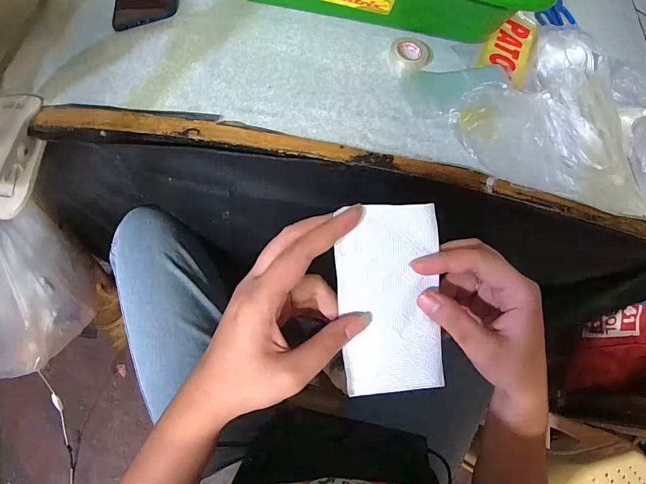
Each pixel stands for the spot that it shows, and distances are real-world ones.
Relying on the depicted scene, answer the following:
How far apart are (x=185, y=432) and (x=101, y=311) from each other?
874 mm

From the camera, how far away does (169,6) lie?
0.412 meters

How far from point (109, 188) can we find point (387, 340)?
1.396 ft

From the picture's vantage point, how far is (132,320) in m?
0.482

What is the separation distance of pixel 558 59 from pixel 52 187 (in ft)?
2.331

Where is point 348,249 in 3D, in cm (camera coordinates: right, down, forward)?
(1.7, 0.5, 27.1)

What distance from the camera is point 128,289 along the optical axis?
0.485 m

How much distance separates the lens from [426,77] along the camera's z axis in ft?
1.344

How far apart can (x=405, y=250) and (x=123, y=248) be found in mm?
386

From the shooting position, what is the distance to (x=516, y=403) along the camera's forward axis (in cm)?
27.5

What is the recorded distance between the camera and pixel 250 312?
0.242 m

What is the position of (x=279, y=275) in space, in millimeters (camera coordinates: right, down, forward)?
(-26, 20, 244)

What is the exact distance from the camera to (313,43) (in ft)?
1.352

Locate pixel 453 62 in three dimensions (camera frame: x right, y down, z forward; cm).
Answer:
(13.9, -20.5, 41.8)

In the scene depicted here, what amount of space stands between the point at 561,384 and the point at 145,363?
1.146 m

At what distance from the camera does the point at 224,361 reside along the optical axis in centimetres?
24.7

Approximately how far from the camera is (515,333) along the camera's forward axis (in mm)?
253
